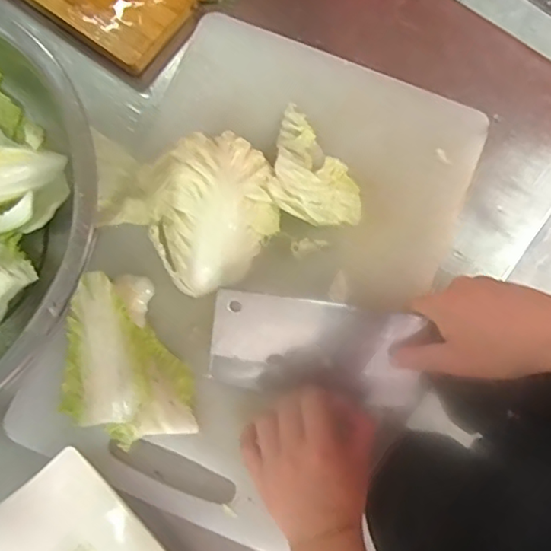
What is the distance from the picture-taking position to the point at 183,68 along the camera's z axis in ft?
1.96

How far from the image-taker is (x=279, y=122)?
0.59 m

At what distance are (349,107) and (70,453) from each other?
1.379 ft

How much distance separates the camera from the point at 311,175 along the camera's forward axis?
0.54 metres

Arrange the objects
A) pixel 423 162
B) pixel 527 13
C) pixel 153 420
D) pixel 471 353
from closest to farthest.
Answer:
pixel 471 353 < pixel 153 420 < pixel 423 162 < pixel 527 13

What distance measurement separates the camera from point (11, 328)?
55.5 cm

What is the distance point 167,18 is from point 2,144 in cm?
20.8

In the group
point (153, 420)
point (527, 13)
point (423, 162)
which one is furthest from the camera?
point (527, 13)

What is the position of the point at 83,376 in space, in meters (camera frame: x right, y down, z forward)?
(-0.173, 0.091, 0.527)

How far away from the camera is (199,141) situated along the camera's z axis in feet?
1.77

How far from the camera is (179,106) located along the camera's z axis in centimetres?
60.0

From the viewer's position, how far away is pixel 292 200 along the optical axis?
21.13 inches

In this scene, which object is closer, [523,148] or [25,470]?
[25,470]

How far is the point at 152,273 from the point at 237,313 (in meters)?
0.10

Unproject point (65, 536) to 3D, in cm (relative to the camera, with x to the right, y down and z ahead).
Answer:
(-18.6, 23.1, 51.8)

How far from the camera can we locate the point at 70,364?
528mm

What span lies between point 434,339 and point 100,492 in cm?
31.7

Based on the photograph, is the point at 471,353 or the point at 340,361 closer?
the point at 471,353

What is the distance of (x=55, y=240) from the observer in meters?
0.57

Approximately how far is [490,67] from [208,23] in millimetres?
295

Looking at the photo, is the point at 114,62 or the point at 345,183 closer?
the point at 345,183

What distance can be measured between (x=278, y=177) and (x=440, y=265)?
178 mm

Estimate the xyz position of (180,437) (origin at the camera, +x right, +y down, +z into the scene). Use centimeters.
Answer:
(-8.6, 14.7, 52.9)
